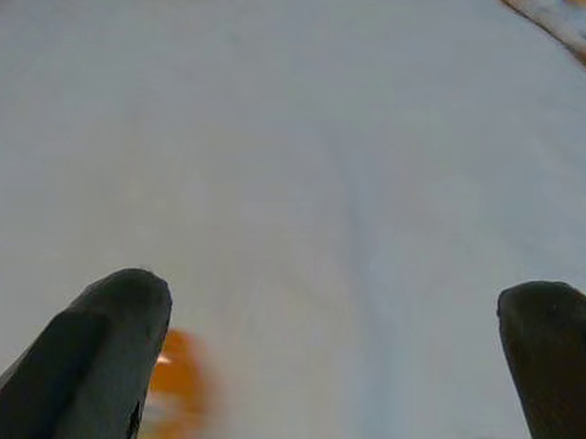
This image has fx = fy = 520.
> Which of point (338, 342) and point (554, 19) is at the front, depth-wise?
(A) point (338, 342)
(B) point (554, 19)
A
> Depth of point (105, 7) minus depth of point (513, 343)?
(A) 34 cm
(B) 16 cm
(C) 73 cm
C
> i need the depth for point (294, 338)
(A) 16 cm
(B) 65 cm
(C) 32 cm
C
